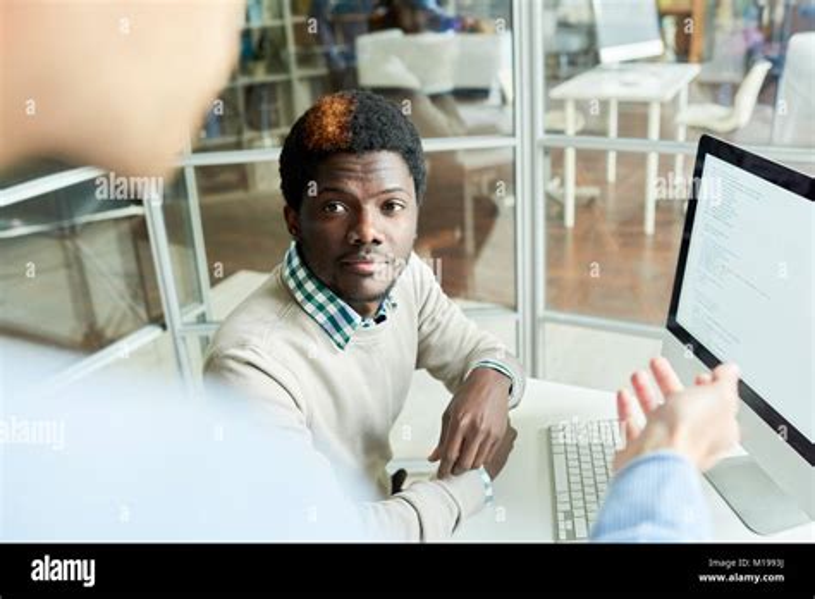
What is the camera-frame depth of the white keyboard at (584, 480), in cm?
93.9
